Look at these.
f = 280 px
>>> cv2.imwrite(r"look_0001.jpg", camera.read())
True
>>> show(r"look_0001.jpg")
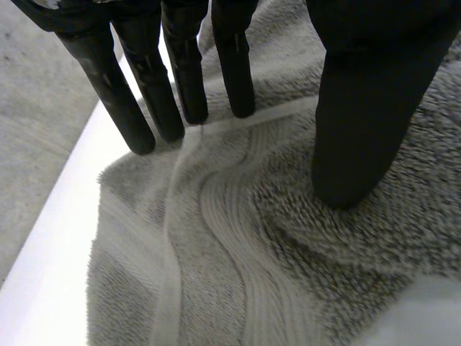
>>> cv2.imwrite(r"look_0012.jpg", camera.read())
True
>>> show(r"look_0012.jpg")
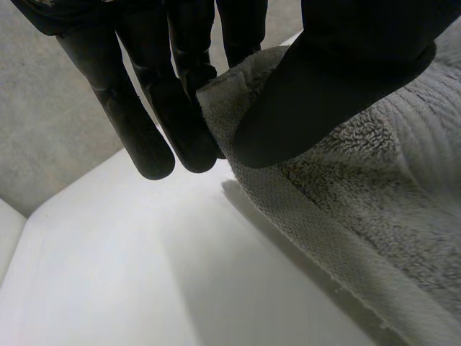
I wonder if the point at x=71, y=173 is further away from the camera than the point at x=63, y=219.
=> Yes
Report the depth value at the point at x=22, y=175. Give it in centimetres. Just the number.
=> 55.4
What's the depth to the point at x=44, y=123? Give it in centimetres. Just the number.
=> 53.6
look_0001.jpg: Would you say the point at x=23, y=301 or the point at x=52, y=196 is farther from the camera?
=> point at x=52, y=196
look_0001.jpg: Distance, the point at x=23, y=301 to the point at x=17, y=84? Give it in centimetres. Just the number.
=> 34.7
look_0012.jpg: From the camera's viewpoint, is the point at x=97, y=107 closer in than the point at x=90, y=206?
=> No
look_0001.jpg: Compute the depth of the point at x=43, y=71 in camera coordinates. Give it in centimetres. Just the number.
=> 50.3
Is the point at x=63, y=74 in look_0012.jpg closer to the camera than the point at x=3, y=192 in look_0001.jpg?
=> No
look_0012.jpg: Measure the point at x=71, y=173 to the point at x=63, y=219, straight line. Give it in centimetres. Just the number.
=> 13.7
